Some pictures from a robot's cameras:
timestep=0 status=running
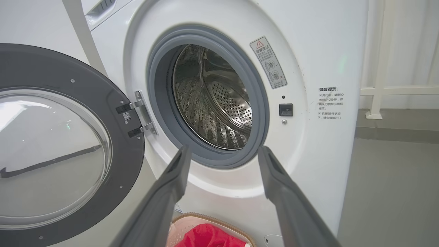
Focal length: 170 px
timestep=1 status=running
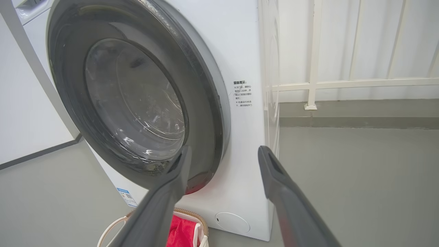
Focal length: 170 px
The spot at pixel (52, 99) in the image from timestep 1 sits 105.1 cm from the camera.
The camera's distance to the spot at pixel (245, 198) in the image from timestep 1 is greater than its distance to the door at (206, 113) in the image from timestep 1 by 12.3 cm.
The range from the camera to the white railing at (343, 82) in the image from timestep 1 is 91.2 cm.
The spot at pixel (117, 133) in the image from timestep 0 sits 41.2 cm from the camera.
